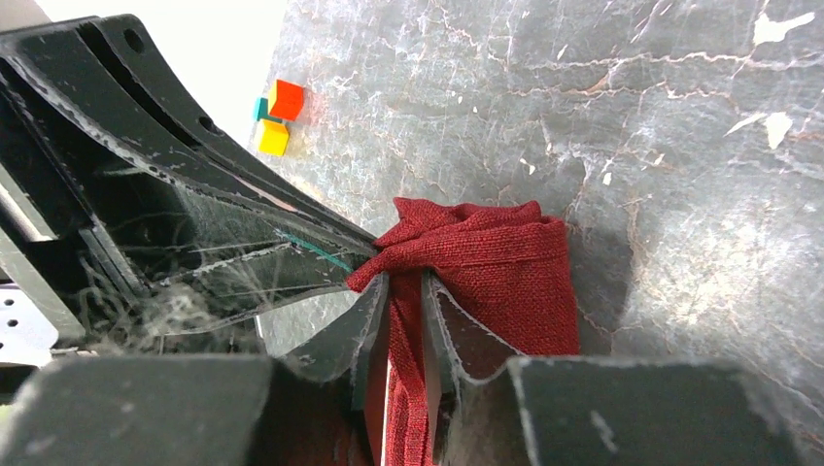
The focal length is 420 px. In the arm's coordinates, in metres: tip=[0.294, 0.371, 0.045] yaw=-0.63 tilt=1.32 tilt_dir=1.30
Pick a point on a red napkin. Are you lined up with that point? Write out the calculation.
Red napkin: at (493, 248)
Where the gripper would land if lowered straight down: (405, 281)
Offset right in the picture ≈ 0.036 m
Offset up in the picture ≈ 0.007 m
Picture right, in the arm's axes = (cos(yaw), sin(yaw)) = (cos(-0.63), sin(-0.63)) = (0.808, -0.589)
Picture up, in the arm's axes = (-sin(yaw), cos(yaw)) = (0.589, 0.808)
Move = offset right × picture right + offset up × picture up = 0.036 × (0.808, -0.589) + 0.007 × (0.589, 0.808) = (0.033, -0.016) m
New position = tip + move = (0.294, 0.371) + (0.033, -0.016) = (0.327, 0.355) m
Distance to move = √(0.033² + (-0.016)²) = 0.037 m
Lined up (within 0.02 m)? 0.037 ≥ 0.02, so no
